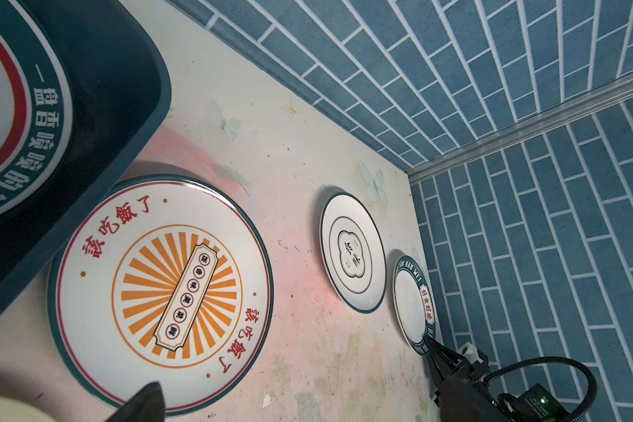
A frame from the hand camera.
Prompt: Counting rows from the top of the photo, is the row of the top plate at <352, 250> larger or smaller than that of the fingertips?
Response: Smaller

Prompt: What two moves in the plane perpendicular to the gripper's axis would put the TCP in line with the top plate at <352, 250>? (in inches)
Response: Right 4 inches / down 6 inches

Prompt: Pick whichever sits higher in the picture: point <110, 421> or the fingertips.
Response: The fingertips

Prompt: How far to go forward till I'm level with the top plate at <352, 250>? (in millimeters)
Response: 337 millimeters

